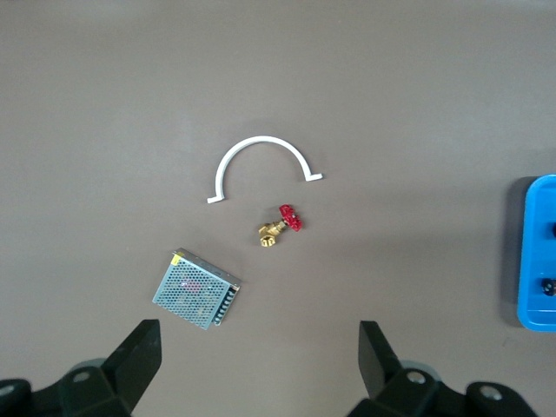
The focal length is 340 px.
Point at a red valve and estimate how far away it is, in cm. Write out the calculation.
Pixel: (290, 217)
Endpoints: (282, 206), (298, 229)
Size in the image = √((298 - 282)² + (229 - 206)²) = 28 px
Actual size ≈ 4.7 cm
Depth = focal length × actual size / size in the image = 340 × 4.7 / 28 = 57.1 cm
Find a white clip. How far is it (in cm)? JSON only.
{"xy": [257, 139], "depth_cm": 56.7}
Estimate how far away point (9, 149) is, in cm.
61.3
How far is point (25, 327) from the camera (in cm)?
65.2
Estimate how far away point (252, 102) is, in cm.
57.7
